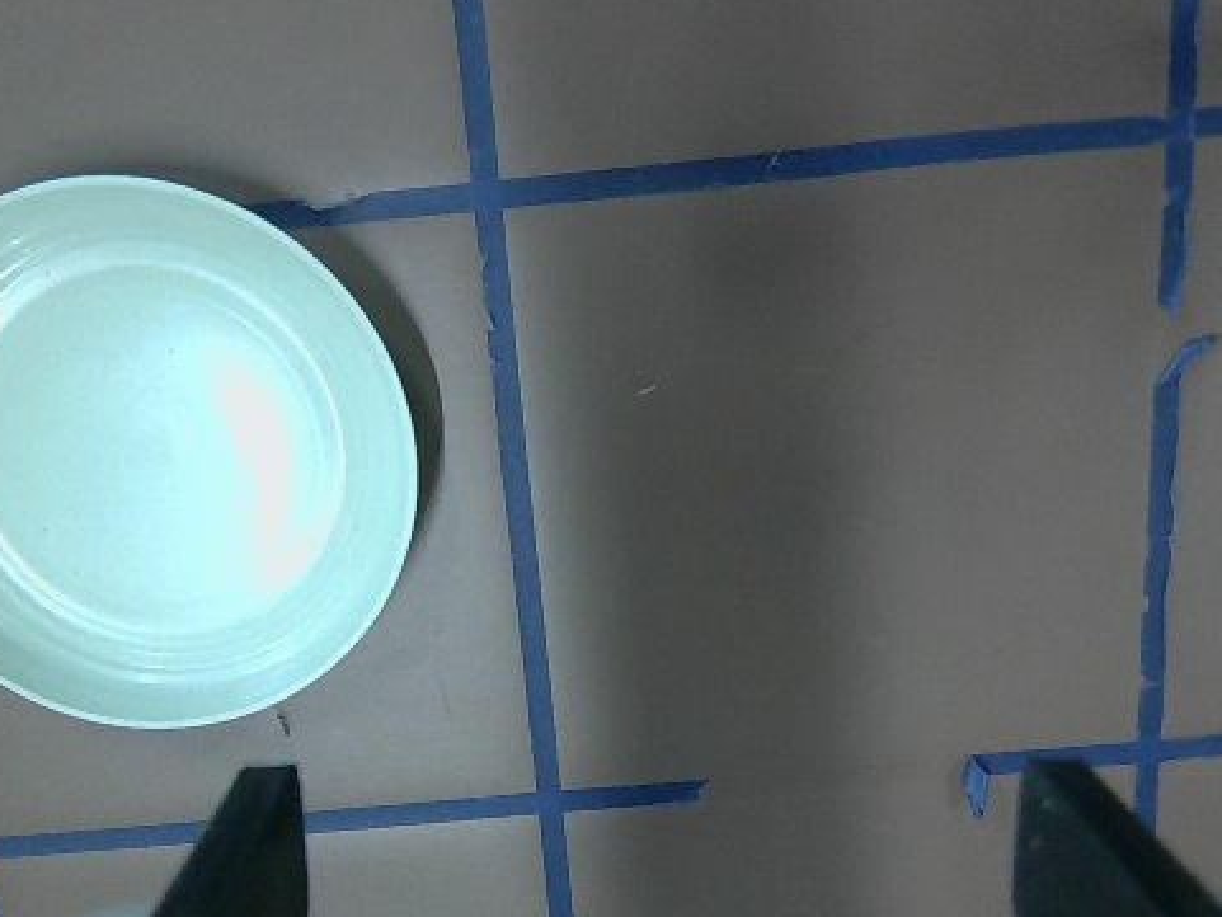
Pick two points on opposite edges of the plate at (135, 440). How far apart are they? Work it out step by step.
Real size ≈ 19.6 cm
Edges: (133, 179), (133, 725)
Size in pixels = 725 - 179 = 546 px
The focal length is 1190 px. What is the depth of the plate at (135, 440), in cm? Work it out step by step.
Depth = focal length × real size / size in pixels = 1190 × 19.6 / 546 = 42.7 cm
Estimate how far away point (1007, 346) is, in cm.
42.4
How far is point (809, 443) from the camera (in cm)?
43.4
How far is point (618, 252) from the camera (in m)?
0.415
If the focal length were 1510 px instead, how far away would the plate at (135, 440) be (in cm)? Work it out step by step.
Depth = focal length × real size / size in pixels = 1510 × 19.6 / 546 = 54.2 cm
